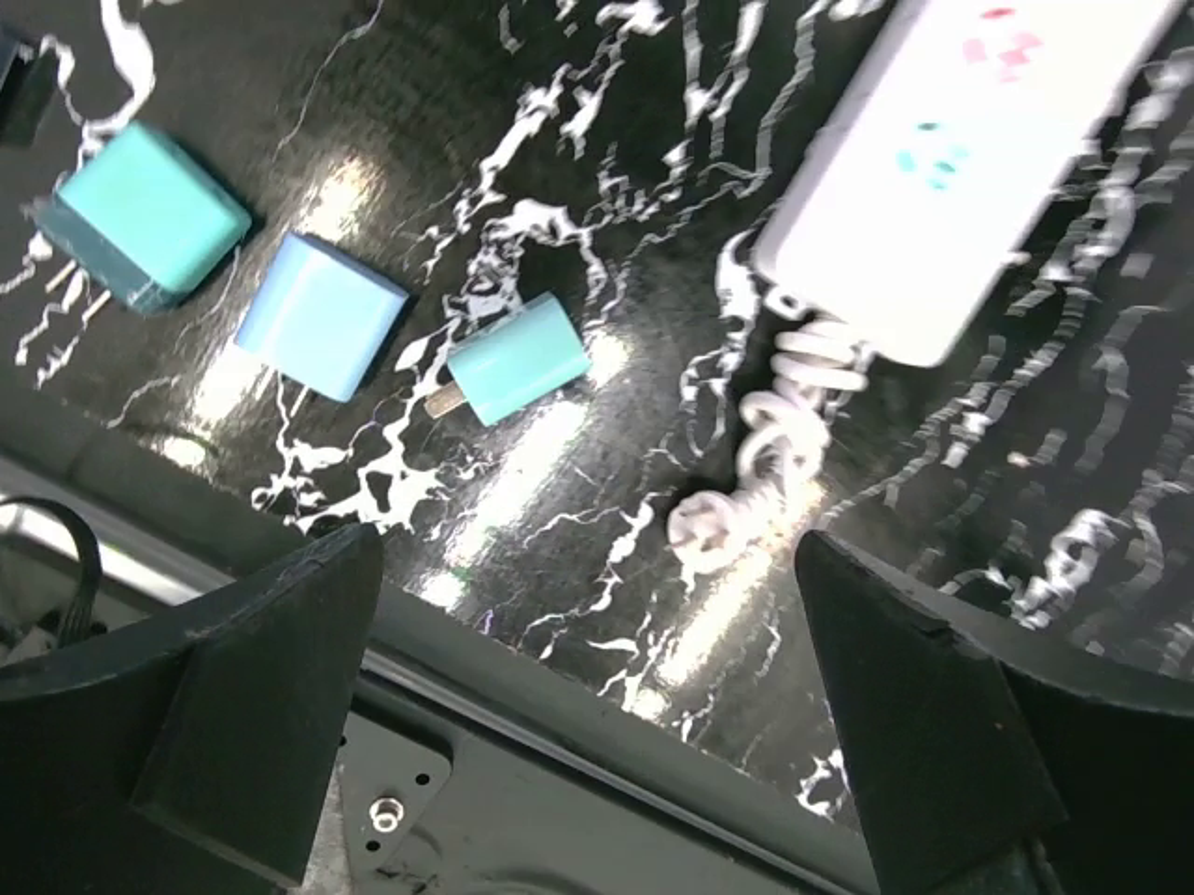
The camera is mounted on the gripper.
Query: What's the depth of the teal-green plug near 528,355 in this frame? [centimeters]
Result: The depth is 23.7 centimeters.
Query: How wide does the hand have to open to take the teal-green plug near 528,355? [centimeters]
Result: Approximately 2.8 centimeters.
